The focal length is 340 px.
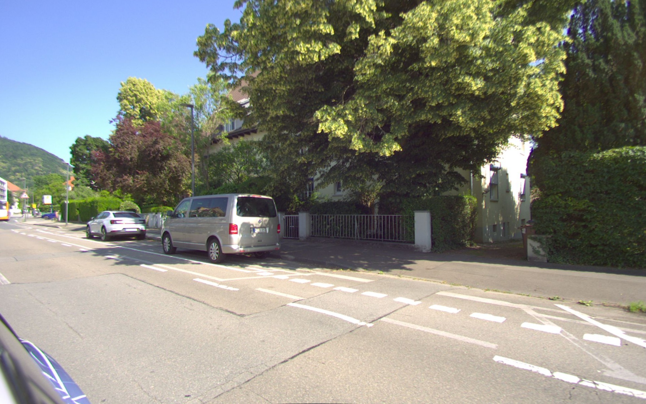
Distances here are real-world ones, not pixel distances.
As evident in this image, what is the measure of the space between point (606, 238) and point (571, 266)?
101 cm

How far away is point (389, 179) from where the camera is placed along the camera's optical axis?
12911 mm

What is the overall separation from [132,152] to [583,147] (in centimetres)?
2557

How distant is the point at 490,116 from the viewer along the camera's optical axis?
8.18m

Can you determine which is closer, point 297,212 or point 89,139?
point 297,212

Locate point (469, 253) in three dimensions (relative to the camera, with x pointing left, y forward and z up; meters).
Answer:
(-4.79, 10.60, -1.60)

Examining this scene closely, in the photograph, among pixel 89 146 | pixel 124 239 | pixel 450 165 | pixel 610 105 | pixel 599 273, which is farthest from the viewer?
pixel 89 146

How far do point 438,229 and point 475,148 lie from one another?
2930 mm

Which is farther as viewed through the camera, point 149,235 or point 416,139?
point 149,235

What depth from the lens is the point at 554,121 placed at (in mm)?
6841

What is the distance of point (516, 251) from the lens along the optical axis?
11.0m

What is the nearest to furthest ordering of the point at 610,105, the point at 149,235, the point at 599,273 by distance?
1. the point at 599,273
2. the point at 610,105
3. the point at 149,235

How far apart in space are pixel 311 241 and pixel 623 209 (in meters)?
9.63

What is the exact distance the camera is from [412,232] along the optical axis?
431 inches

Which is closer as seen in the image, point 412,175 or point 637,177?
point 637,177

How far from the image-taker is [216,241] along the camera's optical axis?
30.6 feet

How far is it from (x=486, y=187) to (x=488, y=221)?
154 cm

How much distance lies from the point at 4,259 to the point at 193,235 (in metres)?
6.89

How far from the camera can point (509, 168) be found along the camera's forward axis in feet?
61.9

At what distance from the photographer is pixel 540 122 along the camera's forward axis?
23.2 feet

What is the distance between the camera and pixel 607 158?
751 cm

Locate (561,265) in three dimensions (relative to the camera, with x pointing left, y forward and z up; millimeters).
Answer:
(-5785, 7973, -1498)

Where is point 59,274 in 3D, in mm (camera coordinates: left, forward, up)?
(6172, 8007, -1716)
